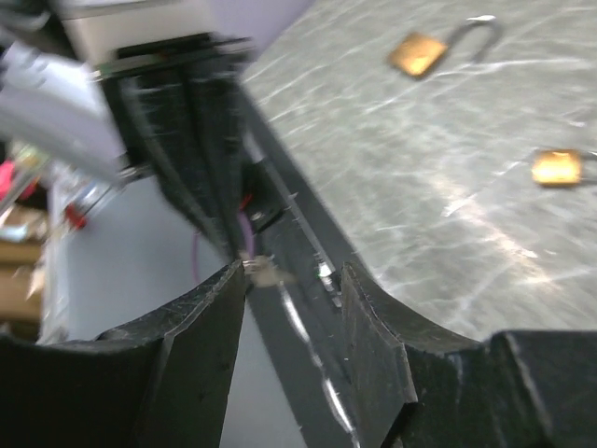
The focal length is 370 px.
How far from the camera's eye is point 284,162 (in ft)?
1.834

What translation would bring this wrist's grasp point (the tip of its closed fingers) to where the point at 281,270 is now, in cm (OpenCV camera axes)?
(-2.6, 4.4, 33.0)

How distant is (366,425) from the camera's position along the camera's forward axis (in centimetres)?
9.0

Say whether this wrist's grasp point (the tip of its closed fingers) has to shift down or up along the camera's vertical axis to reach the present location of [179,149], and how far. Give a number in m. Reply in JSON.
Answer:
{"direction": "up", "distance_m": 0.054}

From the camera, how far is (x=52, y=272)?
81.4 centimetres

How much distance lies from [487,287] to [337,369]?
0.572 ft

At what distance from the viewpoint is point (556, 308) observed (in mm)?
312

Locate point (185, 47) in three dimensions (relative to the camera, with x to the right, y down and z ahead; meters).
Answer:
(-0.056, -0.082, 0.171)

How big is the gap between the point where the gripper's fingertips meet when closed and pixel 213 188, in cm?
7.7

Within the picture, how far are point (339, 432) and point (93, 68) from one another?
1.209 feet

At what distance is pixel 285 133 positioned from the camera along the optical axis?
57.8 cm

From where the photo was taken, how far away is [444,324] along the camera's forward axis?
0.355m

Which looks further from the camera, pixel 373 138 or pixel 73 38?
pixel 373 138

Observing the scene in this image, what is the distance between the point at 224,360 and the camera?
113 millimetres

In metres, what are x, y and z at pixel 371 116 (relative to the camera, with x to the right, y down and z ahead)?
(0.090, -0.144, 0.498)

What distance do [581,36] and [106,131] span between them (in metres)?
0.754

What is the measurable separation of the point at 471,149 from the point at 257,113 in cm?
37.0

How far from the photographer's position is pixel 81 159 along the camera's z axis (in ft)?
2.318

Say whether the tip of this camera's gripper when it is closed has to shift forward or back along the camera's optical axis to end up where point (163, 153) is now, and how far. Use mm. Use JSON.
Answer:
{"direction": "forward", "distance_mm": 30}

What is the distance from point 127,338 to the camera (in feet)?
0.235

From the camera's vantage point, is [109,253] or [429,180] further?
[109,253]

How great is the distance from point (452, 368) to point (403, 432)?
2.9 centimetres

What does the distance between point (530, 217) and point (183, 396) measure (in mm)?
366

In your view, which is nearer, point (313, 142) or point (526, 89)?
point (526, 89)

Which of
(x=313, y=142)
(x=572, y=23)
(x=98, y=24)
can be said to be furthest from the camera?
(x=313, y=142)

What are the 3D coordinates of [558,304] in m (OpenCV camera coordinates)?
(0.218, 0.071, 0.313)

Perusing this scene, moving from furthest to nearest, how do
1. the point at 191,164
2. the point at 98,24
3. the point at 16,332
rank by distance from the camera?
the point at 16,332 > the point at 191,164 > the point at 98,24
